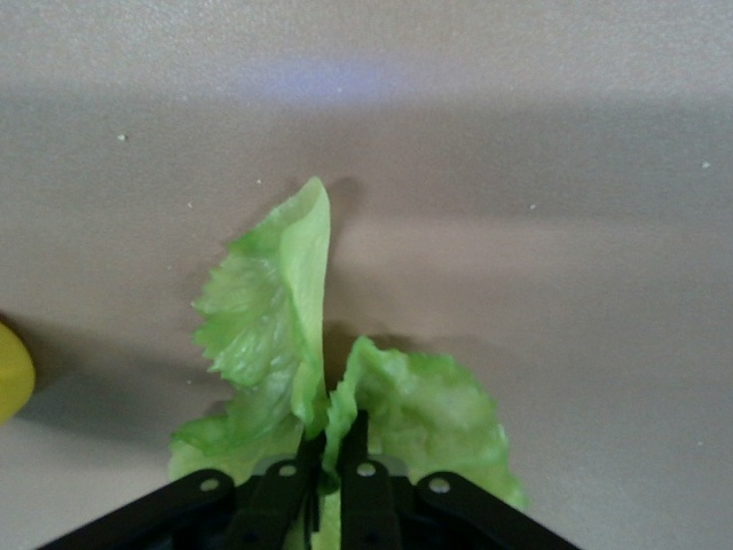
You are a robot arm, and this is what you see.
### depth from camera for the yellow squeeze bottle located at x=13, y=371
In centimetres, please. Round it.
Maybe 15 cm.

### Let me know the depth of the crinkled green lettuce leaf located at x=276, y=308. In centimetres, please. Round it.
I'd say 14 cm.

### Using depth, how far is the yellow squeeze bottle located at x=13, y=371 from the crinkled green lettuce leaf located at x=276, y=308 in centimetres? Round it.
About 9 cm.

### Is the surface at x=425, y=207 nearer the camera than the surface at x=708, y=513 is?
Yes

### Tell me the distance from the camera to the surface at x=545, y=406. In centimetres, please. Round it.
The surface at x=545, y=406 sits about 16 cm away.

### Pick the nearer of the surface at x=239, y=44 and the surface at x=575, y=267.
Looks like the surface at x=239, y=44.

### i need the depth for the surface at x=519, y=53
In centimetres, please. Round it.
Roughly 11 cm from the viewpoint.

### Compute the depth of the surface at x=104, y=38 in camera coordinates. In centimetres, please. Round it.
The surface at x=104, y=38 sits about 11 cm away.

